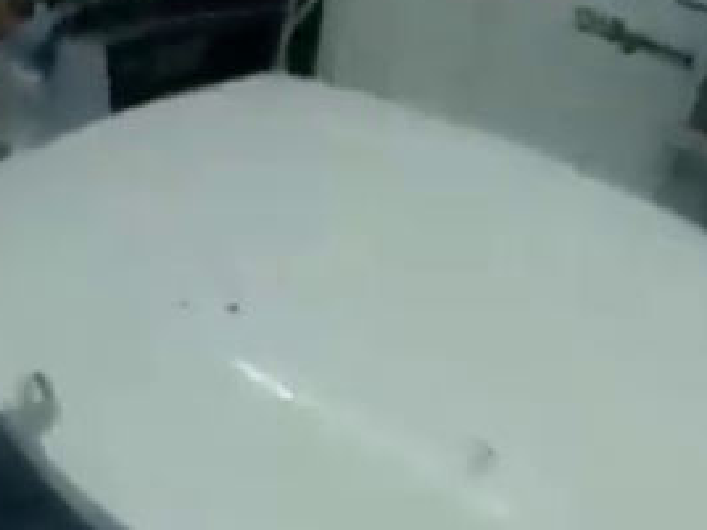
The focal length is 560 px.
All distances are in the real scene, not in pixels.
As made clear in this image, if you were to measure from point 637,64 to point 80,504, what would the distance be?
8.081ft

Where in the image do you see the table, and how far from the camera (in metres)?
(573, 404), 0.346 metres

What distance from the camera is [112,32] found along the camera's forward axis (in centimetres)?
186.2

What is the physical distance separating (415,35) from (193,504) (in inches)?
101.34

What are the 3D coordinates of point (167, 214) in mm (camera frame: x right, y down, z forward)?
(-172, -54, 508)

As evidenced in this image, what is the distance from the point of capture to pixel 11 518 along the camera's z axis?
22.7 cm

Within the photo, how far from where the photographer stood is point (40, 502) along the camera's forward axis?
0.238 m

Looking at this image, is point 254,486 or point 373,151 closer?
point 254,486

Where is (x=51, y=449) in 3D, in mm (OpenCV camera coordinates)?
(-172, 92, 271)

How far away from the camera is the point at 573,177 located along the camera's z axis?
2.409 feet

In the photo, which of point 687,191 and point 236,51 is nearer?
point 687,191

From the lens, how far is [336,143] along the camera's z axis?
701 millimetres

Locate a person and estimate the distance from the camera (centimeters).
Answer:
[11, 22], 203.8 centimeters

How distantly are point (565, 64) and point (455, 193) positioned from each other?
1.989 m

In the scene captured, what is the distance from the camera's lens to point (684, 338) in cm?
43.9

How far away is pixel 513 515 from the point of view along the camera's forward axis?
0.266m

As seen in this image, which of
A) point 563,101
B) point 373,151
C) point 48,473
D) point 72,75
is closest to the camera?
point 48,473

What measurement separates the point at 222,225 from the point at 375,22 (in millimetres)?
2352

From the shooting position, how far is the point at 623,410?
1.142ft
